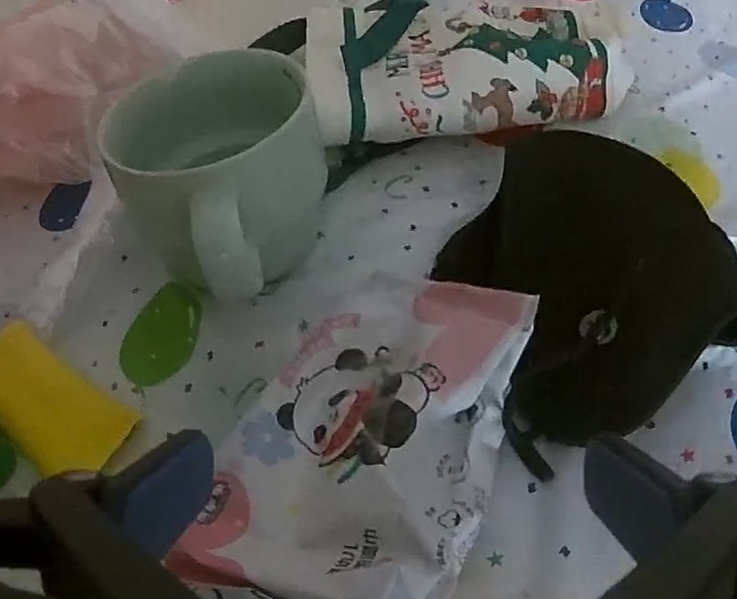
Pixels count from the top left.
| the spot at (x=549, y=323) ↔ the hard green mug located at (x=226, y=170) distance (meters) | 0.119 |
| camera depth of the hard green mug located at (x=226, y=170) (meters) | 0.217 |
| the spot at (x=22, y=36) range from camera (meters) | 0.270 |
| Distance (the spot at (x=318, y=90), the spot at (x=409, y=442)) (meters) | 0.180 |
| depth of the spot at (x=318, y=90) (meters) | 0.303 |
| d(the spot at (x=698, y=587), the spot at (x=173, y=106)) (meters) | 0.264 |
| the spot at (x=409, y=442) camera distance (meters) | 0.191 |
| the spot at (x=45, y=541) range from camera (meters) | 0.085 |
